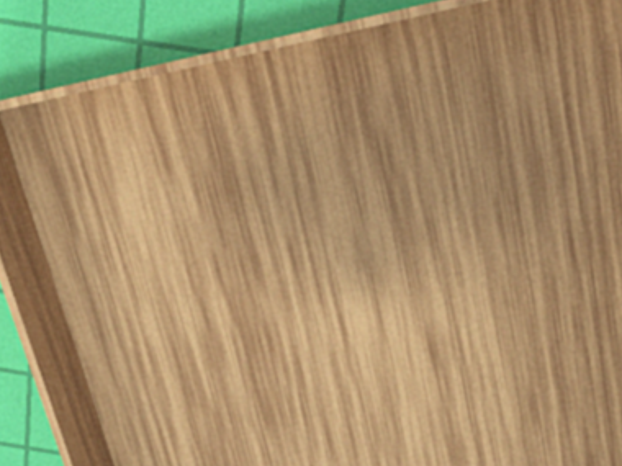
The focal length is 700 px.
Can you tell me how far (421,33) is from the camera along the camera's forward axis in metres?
0.228

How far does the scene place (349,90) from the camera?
235 millimetres

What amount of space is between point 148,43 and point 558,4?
13.7 cm

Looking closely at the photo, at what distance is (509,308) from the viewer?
0.831 ft

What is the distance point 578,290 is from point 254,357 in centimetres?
12.0

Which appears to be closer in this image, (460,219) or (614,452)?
(460,219)

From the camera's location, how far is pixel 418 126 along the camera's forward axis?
0.776ft

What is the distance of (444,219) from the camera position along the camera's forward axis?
0.245m

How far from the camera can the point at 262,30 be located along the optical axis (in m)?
0.234

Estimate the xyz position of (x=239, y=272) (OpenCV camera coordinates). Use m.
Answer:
(-0.026, 0.014, 0.256)

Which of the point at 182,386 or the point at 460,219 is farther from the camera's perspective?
the point at 182,386

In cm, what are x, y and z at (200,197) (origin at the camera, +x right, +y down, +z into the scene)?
(-3.9, -1.3, 24.9)

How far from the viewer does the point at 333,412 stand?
0.887 ft

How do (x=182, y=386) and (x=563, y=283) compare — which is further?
(x=182, y=386)

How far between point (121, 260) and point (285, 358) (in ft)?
0.232

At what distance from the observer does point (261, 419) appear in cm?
27.3

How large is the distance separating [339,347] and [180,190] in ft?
0.269

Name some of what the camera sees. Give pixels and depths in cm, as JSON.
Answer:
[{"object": "tray", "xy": [383, 264], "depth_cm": 25.2}]
